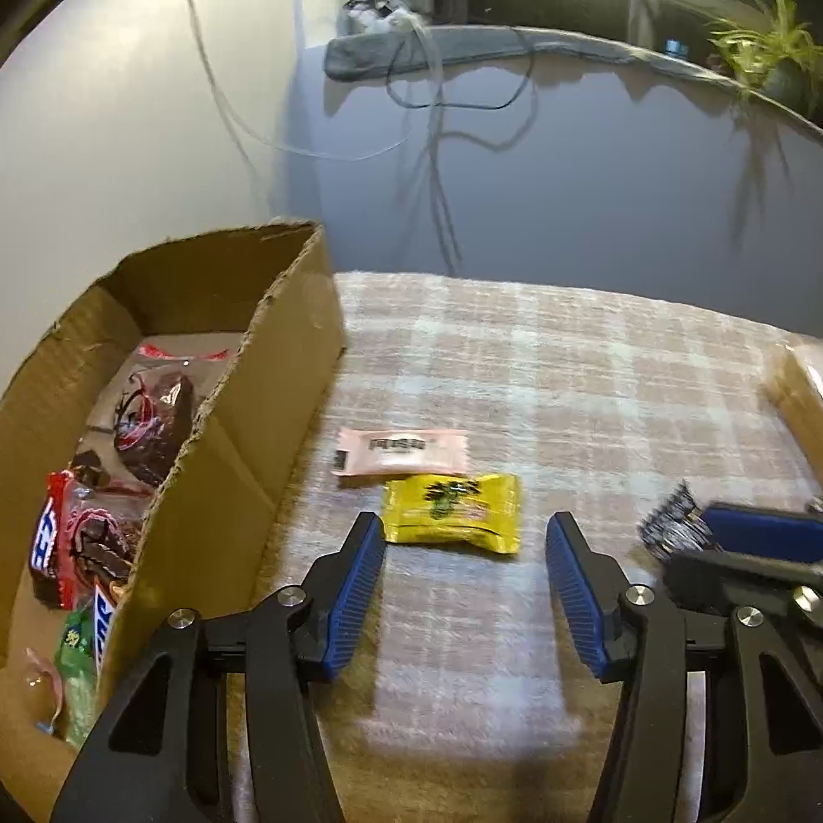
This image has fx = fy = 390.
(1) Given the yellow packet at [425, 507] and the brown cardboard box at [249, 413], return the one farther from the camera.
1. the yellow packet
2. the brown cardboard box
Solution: 1
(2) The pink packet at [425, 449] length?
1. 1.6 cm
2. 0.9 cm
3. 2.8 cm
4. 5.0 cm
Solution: 4
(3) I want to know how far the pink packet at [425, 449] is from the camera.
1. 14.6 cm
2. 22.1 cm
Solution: 1
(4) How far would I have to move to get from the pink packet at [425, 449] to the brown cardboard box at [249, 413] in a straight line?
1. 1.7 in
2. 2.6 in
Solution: 2
